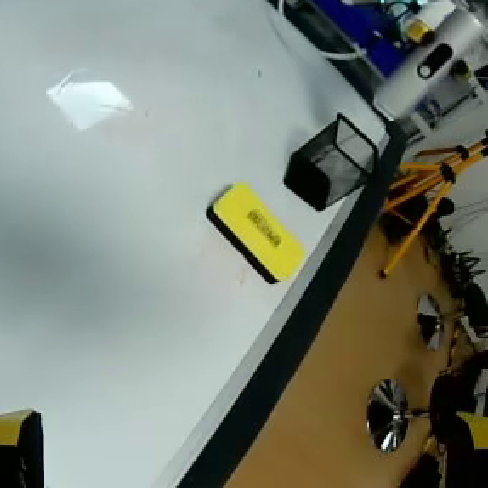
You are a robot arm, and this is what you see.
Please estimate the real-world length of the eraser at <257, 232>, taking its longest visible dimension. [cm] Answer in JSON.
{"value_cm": 11.6}

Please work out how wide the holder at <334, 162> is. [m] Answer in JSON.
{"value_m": 0.086}

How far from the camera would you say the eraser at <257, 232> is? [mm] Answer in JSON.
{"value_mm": 367}

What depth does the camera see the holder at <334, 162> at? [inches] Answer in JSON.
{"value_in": 16.1}

